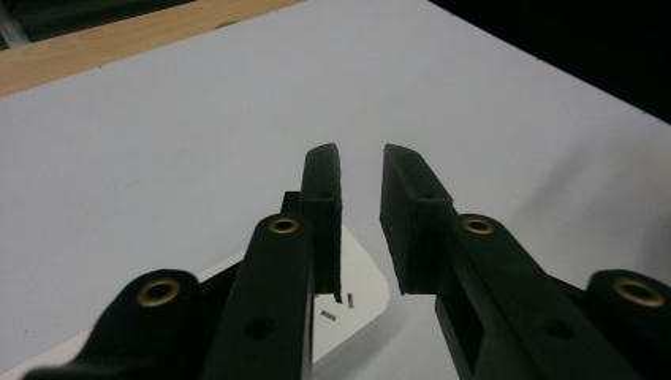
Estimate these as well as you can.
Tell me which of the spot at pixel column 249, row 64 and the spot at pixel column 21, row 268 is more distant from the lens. The spot at pixel column 249, row 64
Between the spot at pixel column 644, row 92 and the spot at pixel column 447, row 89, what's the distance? 30.2 cm
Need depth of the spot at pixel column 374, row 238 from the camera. 23.7 cm
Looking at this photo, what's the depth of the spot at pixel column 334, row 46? 38.7 cm
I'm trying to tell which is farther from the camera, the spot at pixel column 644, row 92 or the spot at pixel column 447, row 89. The spot at pixel column 644, row 92
